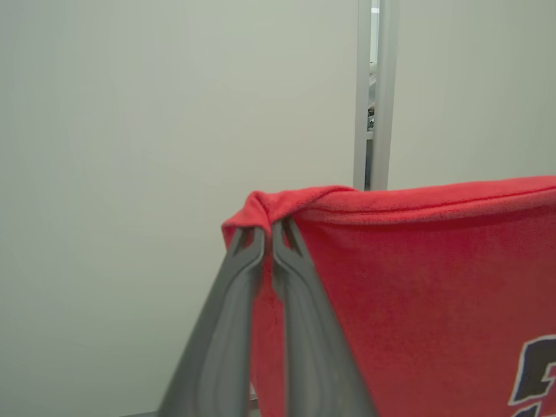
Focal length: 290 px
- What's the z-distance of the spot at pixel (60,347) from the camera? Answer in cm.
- 63.2 cm
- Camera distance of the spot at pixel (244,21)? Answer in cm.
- 53.4 cm
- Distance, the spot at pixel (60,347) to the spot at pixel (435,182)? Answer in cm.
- 98.3 cm
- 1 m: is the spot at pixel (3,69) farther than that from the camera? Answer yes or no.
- no
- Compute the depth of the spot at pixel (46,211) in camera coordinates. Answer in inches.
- 21.5 in
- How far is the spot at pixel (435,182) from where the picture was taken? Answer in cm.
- 69.8 cm
